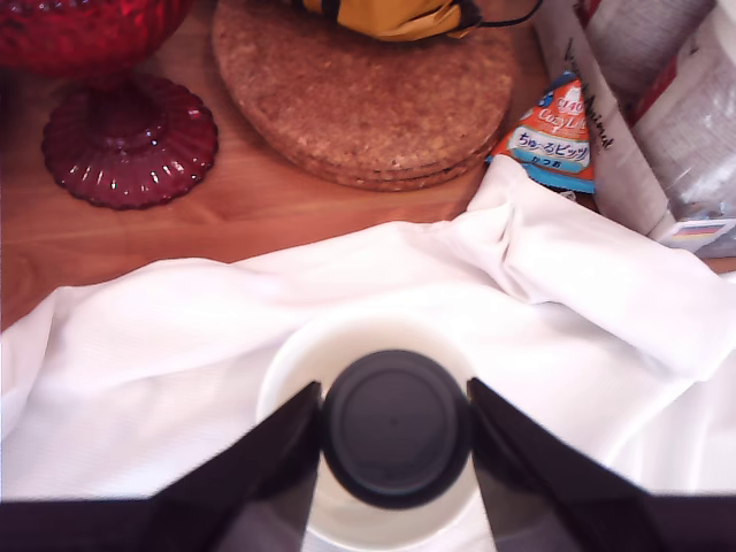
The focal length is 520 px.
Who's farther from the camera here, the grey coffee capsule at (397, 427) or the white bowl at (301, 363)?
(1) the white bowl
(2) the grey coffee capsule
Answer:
1
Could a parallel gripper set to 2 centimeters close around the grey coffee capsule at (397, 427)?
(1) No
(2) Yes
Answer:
1
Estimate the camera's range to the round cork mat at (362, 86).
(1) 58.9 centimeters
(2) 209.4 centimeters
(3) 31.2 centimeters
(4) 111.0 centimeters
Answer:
3
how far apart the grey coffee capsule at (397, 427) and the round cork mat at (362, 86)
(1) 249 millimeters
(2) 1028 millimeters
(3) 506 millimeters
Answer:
1
